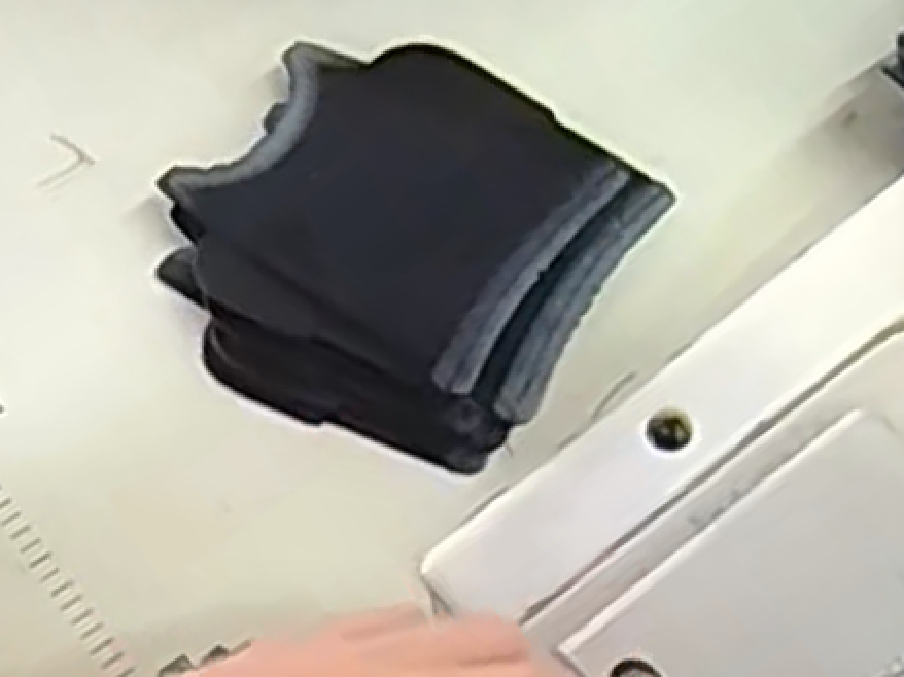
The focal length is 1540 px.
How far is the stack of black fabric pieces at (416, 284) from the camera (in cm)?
43.6
